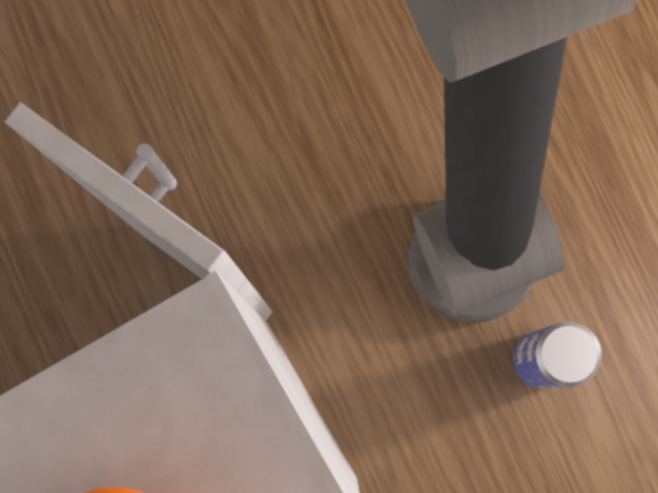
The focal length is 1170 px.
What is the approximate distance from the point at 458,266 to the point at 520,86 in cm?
30.2

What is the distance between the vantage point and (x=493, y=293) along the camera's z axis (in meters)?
0.944

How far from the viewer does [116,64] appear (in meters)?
1.115

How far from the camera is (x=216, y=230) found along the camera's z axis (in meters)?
1.094

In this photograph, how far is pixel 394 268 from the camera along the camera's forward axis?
1.087 metres

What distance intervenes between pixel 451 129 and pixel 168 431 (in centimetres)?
25.8

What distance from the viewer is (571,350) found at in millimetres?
942

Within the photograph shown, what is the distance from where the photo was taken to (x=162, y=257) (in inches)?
42.95

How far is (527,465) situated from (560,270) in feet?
0.681

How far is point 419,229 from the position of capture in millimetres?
964

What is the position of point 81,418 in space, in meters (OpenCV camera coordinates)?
(-0.131, 0.091, 0.626)

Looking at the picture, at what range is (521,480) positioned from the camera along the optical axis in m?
1.061

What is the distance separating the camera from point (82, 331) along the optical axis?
108.3cm

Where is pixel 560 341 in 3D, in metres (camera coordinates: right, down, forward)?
(0.187, 0.077, 0.943)

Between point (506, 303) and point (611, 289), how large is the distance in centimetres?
10.9

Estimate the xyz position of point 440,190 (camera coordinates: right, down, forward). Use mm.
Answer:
(104, -52, 1096)
